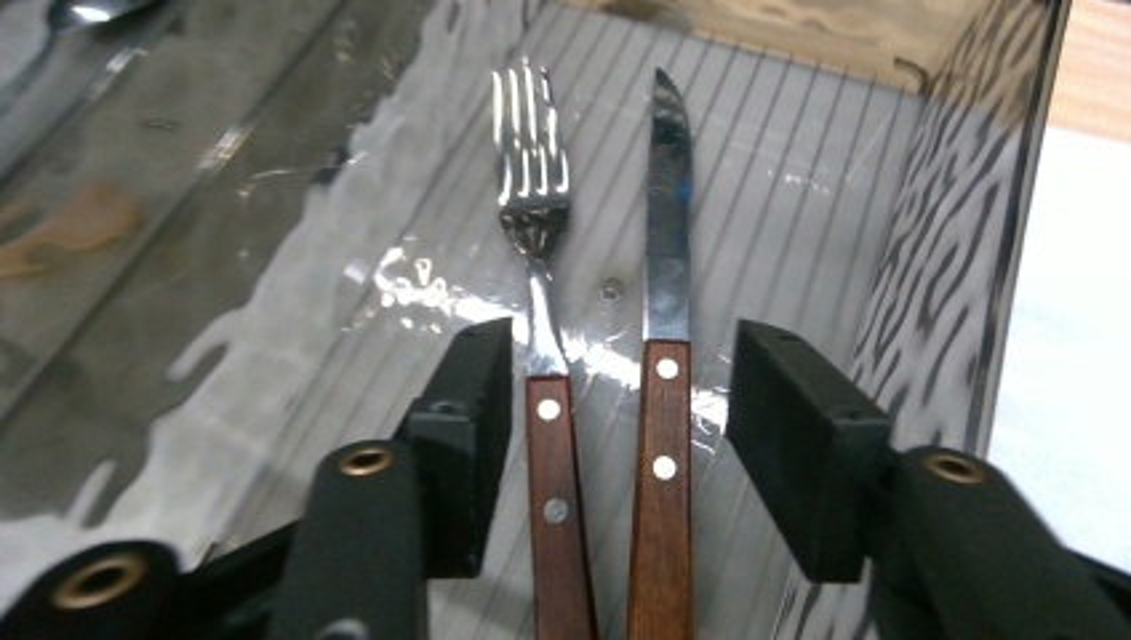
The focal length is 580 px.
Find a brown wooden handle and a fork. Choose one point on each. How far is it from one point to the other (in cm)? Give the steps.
Brown wooden handle: pixel (662, 510), depth ~ 14.8 cm
Fork: pixel (529, 134), depth ~ 20.7 cm
Gap in the image plane ~ 12.1 cm
Depth gap = 20.7 - 14.8 = 5.9 cm
Straight-line distance = sqrt(gap in the image plane**2 + depth gap**2) = sqrt(12.1**2 + 5.9**2) = 13.5 cm
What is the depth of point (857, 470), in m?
0.070
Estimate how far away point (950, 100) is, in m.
0.176
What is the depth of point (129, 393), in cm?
12.5
